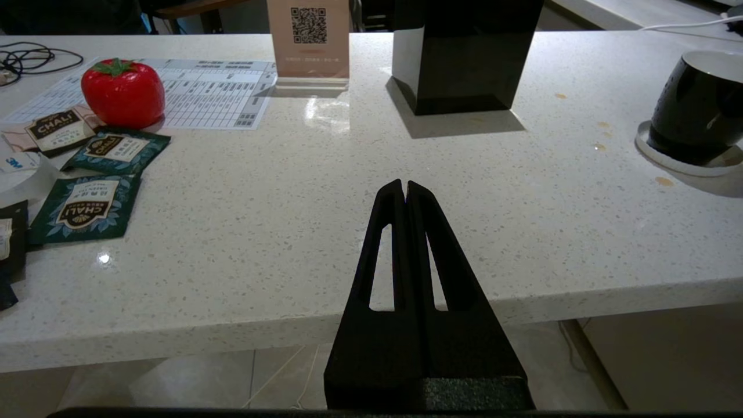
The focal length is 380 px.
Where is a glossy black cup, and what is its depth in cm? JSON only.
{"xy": [698, 118], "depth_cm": 37.8}
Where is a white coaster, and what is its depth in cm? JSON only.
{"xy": [726, 163], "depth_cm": 41.0}
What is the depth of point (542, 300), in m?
0.290
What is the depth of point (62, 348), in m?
0.262
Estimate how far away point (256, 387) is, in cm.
108.6
